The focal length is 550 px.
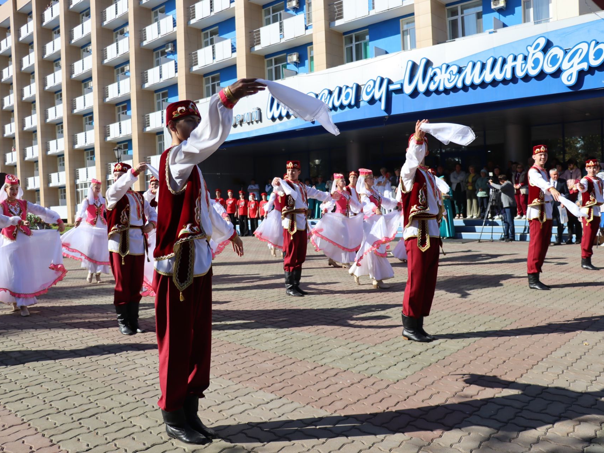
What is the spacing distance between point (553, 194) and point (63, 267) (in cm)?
762

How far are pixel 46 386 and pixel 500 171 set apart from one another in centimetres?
1904

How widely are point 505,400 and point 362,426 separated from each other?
1.26 meters

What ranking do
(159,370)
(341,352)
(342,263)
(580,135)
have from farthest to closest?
(580,135) → (342,263) → (341,352) → (159,370)

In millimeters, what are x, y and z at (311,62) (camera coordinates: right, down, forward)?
(492, -8118, 27296)

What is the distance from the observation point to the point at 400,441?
144 inches

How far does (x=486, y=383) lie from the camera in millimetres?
4741

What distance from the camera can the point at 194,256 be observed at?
150 inches

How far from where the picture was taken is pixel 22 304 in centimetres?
829

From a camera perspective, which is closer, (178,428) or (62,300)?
(178,428)

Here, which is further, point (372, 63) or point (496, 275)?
point (372, 63)

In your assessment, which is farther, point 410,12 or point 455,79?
point 410,12

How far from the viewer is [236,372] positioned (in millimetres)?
5208

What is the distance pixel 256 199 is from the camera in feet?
85.1

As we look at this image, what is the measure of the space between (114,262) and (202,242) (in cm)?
361

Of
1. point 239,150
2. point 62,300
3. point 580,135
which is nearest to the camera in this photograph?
point 62,300

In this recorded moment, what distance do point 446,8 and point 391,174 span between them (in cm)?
741

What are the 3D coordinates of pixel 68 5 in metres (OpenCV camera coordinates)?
(-17.88, -16.92, 42.14)

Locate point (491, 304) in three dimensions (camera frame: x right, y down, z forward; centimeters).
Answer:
(276, 114, 802)

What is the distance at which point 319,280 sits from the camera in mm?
10992

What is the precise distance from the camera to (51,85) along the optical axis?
149 feet

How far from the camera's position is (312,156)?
1166 inches

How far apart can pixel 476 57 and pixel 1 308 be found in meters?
14.8
